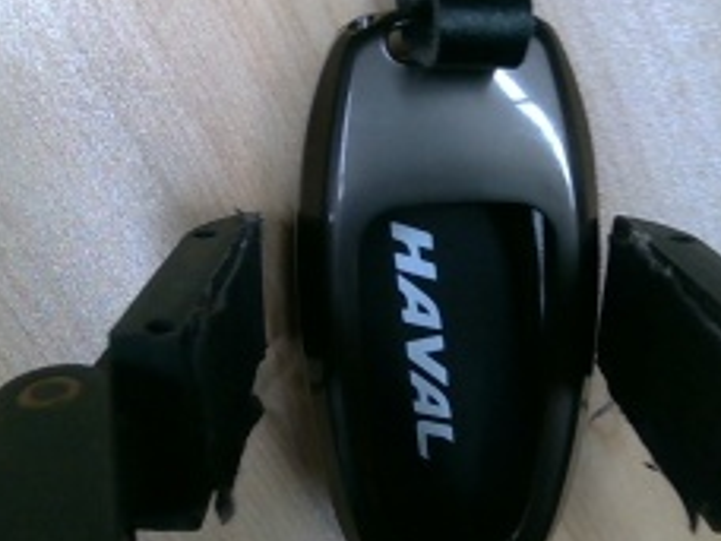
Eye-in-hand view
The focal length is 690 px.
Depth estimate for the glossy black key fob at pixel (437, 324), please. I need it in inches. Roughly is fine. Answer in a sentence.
The depth of the glossy black key fob at pixel (437, 324) is 4 inches.

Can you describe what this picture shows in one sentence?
A glossy dark HAVAL key fob with a black strap lies on a light wood-grain surface between two black gripper fingers.

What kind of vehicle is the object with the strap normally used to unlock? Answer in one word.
Car

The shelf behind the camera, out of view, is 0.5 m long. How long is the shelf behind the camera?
0.5 m

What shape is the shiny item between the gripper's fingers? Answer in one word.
Oval

